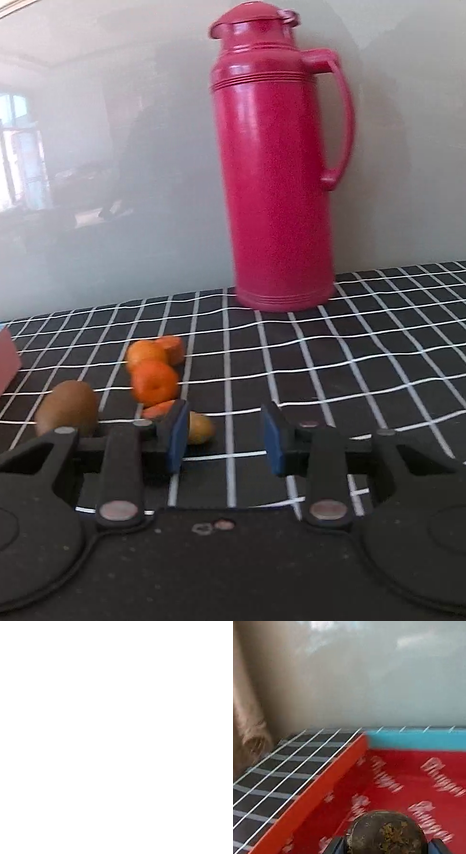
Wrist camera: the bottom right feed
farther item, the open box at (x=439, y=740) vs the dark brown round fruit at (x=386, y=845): open box
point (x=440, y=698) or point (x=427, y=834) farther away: point (x=440, y=698)
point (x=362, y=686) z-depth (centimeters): 53.8
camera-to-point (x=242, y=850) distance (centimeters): 30.0
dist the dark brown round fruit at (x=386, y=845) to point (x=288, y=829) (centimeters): 12.9
